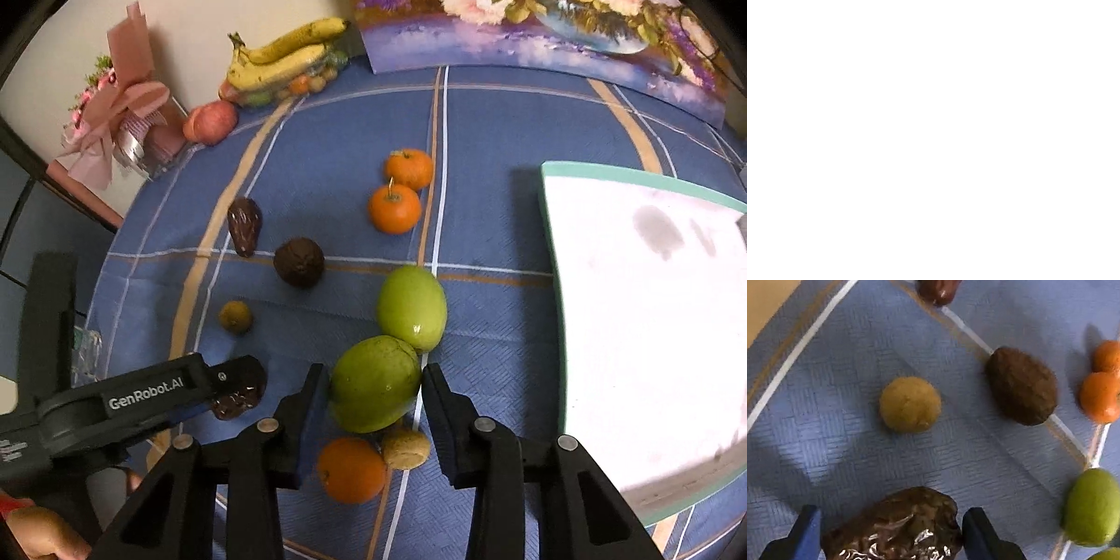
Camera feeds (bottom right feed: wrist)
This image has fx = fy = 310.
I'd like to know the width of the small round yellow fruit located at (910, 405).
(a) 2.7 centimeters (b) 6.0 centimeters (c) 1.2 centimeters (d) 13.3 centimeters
a
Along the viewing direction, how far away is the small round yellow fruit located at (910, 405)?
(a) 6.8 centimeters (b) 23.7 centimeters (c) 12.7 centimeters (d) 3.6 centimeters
c
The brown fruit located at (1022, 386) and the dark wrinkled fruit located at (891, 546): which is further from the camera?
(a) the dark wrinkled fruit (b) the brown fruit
b
